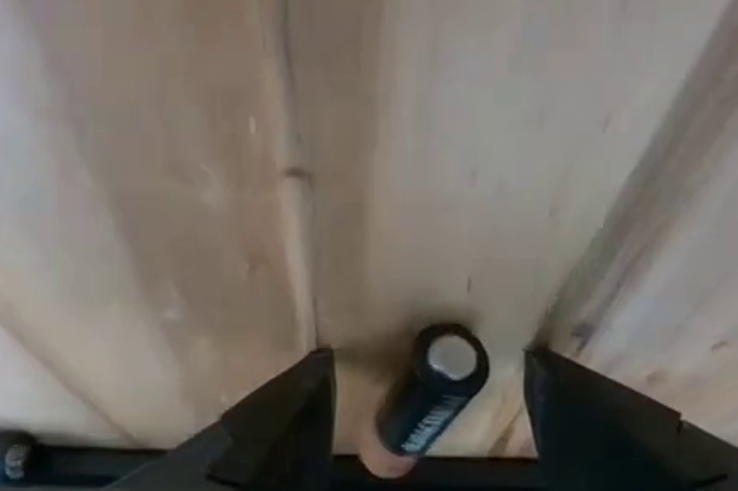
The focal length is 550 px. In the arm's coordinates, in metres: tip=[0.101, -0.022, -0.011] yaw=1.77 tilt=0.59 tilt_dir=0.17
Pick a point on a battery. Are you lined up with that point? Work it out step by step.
Battery: at (426, 403)
Where the gripper would land: (439, 377)
Error right in the image ≈ -0.003 m
Error up in the image ≈ 0.004 m
Image right, in the arm's axes = (cos(yaw), sin(yaw)) = (cos(1.77), sin(1.77)) = (-0.198, 0.980)
Image up, in the arm's axes = (-sin(yaw), cos(yaw)) = (-0.980, -0.198)
Move = error right * image right + error up * image up = -0.003 * (-0.198, 0.980) + 0.004 * (-0.980, -0.198) = (-0.003, -0.004) m
Target = tip + move = (0.101, -0.022) + (-0.003, -0.004) = (0.098, -0.026) m
Distance to move = sqrt((-0.003)^2 + (-0.004)^2) = 0.005 m
Lined up (within 0.02 m)? 0.005 < 0.02, so yes
